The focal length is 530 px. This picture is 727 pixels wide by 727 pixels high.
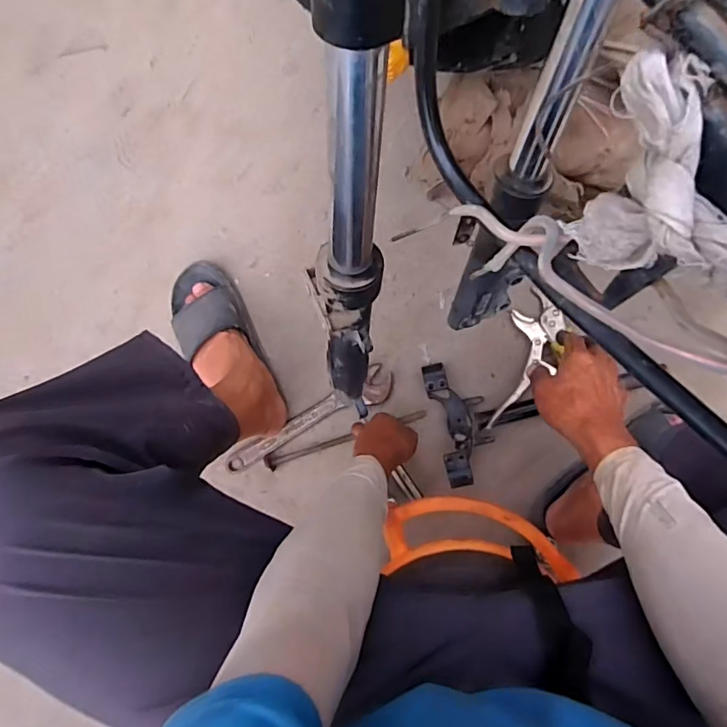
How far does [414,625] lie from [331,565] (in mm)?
107

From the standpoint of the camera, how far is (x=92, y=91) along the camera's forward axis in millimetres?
842

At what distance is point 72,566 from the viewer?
324 mm

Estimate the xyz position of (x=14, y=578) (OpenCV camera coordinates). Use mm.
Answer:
(-197, 122, 301)

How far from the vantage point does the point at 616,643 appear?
42.7cm

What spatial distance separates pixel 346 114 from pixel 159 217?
0.69 metres

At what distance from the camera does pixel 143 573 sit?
0.35 m

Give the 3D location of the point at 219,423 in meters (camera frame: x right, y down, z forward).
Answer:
(-0.163, 0.068, 0.603)

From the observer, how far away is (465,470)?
2.343 ft

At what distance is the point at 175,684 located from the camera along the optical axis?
358 mm

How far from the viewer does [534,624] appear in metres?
0.44

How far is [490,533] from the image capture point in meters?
0.77

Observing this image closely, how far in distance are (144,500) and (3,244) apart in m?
0.72

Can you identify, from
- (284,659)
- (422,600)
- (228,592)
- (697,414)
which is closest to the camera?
(697,414)

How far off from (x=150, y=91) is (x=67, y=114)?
0.14 metres

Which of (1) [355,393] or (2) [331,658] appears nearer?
(2) [331,658]

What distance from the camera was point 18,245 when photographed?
0.87 meters

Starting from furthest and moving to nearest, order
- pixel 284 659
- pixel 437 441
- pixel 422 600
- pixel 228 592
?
1. pixel 437 441
2. pixel 422 600
3. pixel 228 592
4. pixel 284 659

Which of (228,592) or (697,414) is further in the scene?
(228,592)

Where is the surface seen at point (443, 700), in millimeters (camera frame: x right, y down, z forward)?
(51, 215, 340)

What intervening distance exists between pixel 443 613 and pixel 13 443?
0.36 m

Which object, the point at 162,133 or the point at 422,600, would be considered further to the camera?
the point at 162,133

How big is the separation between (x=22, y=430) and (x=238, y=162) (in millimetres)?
584
